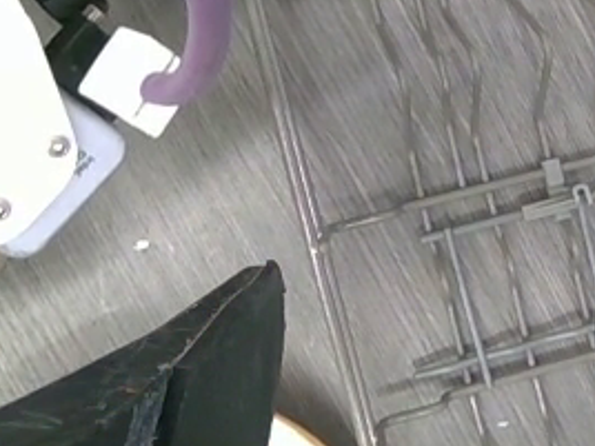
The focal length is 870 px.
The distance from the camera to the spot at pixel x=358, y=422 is 0.377 m.
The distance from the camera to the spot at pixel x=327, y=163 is 0.374 m.
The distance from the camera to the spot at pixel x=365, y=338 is 0.380 m.
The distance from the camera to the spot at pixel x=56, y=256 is 0.382 m.
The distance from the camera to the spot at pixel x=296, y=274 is 0.379 m.
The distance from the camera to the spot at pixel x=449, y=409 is 0.380 m.
